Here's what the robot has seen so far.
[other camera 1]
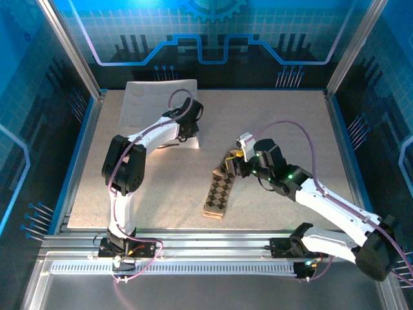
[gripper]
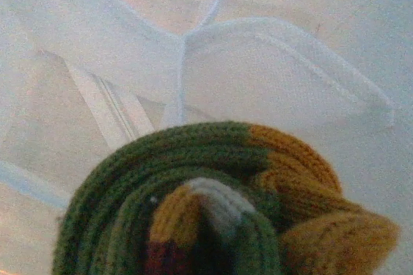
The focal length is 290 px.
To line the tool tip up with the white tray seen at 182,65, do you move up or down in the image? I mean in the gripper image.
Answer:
up
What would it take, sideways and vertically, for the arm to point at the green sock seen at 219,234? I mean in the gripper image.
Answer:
right 4 millimeters, then up 28 millimeters
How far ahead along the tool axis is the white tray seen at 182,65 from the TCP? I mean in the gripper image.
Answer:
around 115 millimeters
